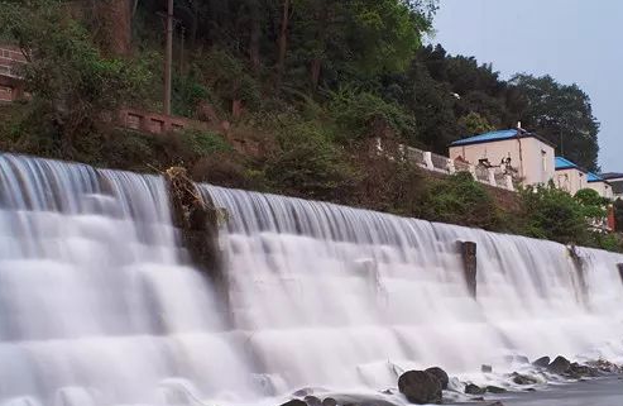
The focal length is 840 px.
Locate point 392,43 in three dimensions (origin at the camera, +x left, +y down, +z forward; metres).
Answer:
(-3.46, -6.61, 35.77)

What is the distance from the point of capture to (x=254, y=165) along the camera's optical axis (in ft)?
67.3

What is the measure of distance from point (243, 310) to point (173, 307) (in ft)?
4.81

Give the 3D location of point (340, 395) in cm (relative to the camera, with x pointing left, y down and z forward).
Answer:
(-40, 259, 1122)

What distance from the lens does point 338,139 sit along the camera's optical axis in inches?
1025

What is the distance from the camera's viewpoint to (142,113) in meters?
18.7

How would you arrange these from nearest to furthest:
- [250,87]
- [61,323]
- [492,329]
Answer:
1. [61,323]
2. [492,329]
3. [250,87]

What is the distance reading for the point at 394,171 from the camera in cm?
2442

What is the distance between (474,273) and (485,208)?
9.13 metres

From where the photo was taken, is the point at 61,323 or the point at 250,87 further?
the point at 250,87

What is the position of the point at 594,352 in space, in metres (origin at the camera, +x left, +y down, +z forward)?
(-6.80, 3.57, 19.51)

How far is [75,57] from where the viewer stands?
1550 cm

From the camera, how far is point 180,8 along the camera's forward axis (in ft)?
111

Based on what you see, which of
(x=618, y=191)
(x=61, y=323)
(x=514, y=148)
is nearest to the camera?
(x=61, y=323)

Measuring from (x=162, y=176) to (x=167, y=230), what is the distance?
0.98m

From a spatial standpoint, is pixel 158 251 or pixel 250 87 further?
pixel 250 87

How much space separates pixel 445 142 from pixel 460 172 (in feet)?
51.0

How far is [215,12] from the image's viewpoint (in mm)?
34694

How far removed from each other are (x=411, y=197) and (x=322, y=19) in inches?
500

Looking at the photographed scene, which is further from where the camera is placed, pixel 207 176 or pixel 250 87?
pixel 250 87

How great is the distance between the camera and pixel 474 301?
1843cm

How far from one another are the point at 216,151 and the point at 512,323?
7892 millimetres

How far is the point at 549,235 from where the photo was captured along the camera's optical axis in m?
29.7
